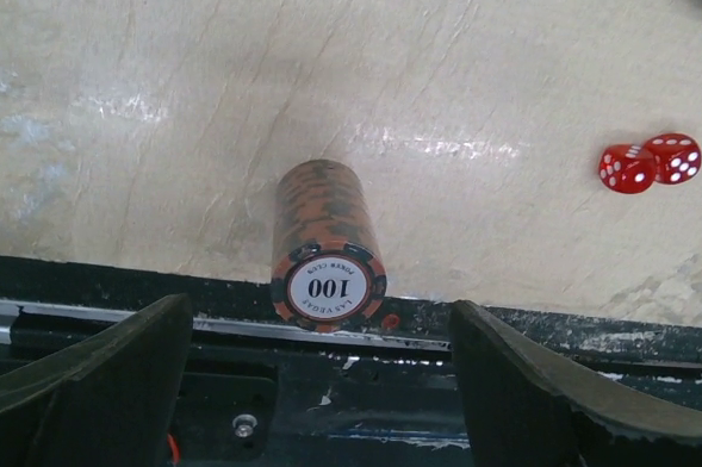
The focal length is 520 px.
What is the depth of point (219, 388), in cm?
27.6
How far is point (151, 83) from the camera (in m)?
0.198
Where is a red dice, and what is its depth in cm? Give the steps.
Pixel: (627, 166)
Opposite edges: (628, 144), (628, 193)
Size in pixels = 193 - 144 = 49 px
True size ~ 2.2 cm
Depth = focal length * true size / size in pixels = 520 * 2.2 / 49 = 23.3 cm
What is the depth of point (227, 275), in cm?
24.9
